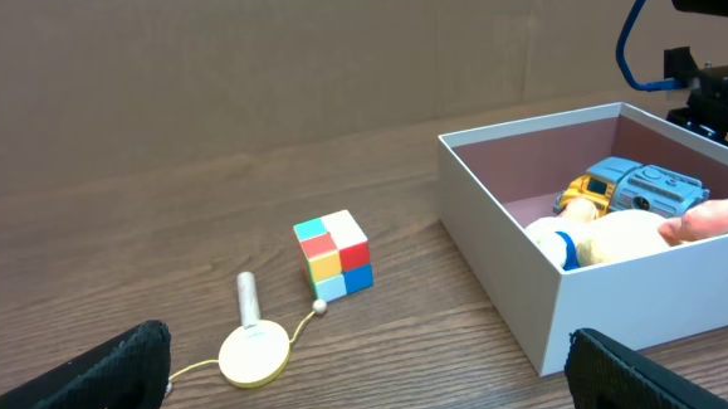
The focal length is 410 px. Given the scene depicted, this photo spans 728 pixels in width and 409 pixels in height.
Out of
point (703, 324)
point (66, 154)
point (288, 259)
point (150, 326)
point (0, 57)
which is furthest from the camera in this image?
point (66, 154)

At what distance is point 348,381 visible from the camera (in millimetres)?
276

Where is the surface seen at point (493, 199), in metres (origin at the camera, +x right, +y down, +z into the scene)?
(0.088, -0.003, 0.276)

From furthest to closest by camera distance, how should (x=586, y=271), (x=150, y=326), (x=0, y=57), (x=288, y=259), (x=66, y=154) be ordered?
(x=66, y=154) → (x=0, y=57) → (x=288, y=259) → (x=586, y=271) → (x=150, y=326)

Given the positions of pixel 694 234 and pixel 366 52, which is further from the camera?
pixel 366 52

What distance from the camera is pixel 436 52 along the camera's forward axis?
579 mm

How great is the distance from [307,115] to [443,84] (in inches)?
8.16

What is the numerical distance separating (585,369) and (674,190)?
0.278 meters

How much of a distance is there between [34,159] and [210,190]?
10.06 inches

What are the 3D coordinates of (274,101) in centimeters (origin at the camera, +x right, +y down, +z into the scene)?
(-12.5, -14.4, 57.0)

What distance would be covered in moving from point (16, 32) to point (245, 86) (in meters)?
0.258

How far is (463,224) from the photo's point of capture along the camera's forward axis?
34.8 cm

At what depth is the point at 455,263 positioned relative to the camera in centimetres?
36.1

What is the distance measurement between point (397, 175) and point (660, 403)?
44.1 centimetres

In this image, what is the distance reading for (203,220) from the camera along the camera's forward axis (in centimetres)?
46.2

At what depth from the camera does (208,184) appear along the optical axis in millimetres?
534

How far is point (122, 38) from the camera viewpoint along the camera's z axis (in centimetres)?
49.6

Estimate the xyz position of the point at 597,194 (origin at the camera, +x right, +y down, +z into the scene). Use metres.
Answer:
(0.196, -0.008, 0.337)

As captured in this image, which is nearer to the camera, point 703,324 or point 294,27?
point 703,324

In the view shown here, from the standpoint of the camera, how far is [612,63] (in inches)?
25.32

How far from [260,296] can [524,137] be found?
0.925 ft

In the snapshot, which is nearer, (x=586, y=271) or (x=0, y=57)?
(x=586, y=271)

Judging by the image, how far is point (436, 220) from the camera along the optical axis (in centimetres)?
41.6
